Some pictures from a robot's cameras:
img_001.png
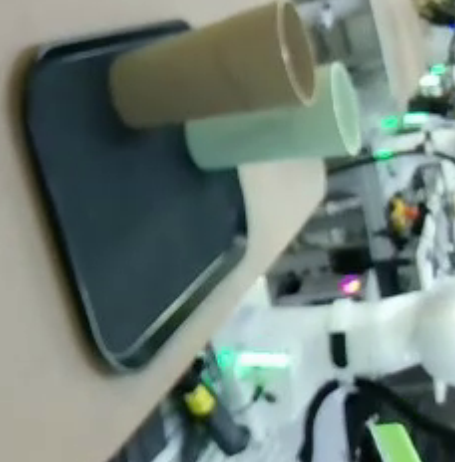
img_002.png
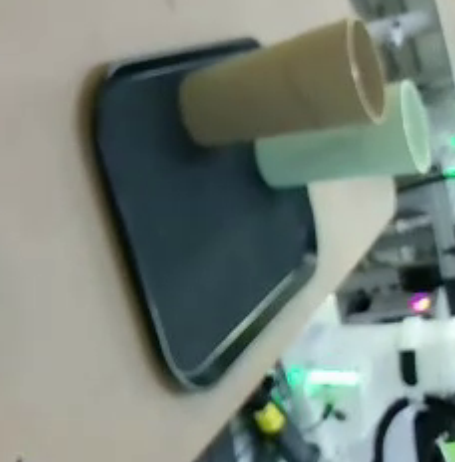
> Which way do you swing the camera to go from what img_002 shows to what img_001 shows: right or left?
right
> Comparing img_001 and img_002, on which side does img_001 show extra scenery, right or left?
right
